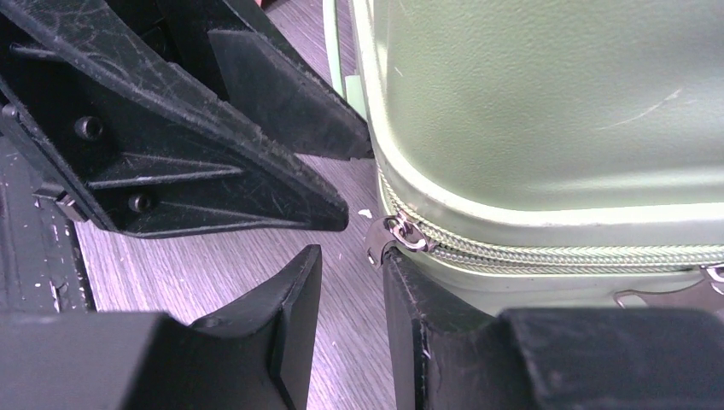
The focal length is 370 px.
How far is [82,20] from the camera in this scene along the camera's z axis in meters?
0.087

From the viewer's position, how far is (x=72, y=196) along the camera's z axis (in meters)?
0.122

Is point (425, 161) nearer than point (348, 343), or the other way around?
point (425, 161)

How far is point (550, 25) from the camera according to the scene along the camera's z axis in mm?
61

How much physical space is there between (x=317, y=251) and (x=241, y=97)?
65 millimetres

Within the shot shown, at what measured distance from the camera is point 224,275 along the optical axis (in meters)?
0.254

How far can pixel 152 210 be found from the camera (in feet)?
0.431

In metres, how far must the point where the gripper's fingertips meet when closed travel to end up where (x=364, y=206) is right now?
0.125

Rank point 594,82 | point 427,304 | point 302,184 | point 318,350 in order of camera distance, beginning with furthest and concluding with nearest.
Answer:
point 318,350
point 302,184
point 427,304
point 594,82

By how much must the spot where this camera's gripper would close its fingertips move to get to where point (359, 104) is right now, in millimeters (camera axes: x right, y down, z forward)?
(4, -72, 42)

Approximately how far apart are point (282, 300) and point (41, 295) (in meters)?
0.269

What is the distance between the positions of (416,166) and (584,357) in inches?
2.87

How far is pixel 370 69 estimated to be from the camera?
121 millimetres

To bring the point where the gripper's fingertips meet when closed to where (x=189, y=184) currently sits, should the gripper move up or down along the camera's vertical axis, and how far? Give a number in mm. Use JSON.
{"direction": "up", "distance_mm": 27}

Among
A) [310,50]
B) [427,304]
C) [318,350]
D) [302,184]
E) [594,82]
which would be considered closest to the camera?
[594,82]

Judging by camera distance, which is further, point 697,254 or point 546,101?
point 697,254

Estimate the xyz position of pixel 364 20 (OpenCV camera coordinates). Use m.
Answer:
(0.002, -0.069, 0.134)

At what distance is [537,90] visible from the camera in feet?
0.228

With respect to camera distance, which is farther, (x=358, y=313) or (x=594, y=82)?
(x=358, y=313)

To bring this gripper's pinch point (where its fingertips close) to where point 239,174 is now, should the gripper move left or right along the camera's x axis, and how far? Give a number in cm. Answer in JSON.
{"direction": "left", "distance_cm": 3.5}

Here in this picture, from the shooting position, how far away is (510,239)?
102 millimetres

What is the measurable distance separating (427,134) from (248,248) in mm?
203

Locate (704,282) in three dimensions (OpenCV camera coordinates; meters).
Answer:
(0.102, 0.021, 0.107)

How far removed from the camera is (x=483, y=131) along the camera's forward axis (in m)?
0.080

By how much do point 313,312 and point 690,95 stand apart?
105 mm

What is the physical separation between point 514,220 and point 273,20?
1.292 feet

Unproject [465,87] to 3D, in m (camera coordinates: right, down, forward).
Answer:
(0.022, -0.025, 0.074)
